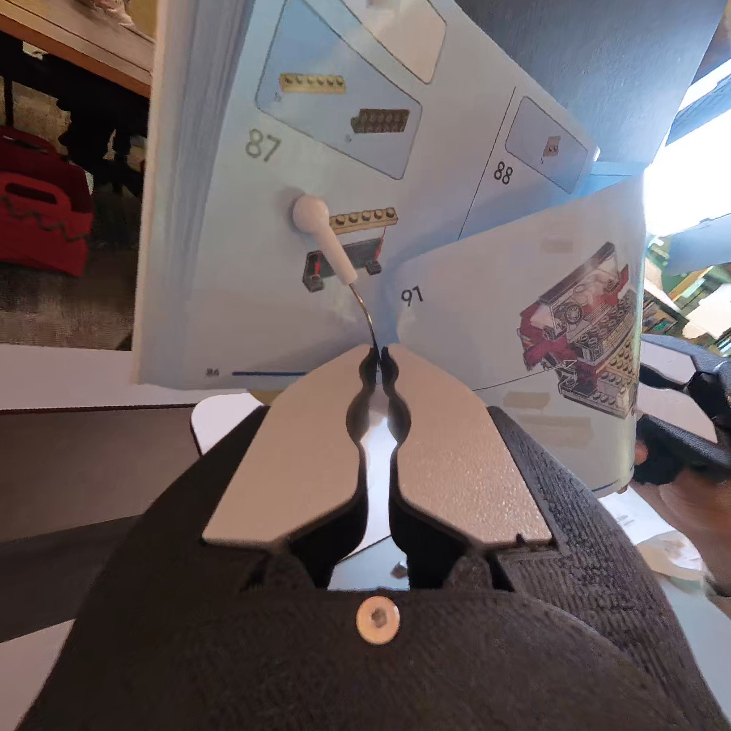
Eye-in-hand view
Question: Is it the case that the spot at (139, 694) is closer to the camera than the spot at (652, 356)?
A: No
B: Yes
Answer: B

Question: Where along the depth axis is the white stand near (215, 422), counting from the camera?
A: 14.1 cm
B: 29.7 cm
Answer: B

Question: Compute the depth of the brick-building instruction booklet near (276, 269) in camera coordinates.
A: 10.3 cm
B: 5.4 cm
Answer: A

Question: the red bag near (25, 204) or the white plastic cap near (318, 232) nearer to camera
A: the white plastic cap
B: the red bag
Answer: A

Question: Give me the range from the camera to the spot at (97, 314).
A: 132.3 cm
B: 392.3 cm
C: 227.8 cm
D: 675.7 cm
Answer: A

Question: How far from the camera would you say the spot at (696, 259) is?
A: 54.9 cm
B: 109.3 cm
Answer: A

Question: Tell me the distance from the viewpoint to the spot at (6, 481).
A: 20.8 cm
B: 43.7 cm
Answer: A

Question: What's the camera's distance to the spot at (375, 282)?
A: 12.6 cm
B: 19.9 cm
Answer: A

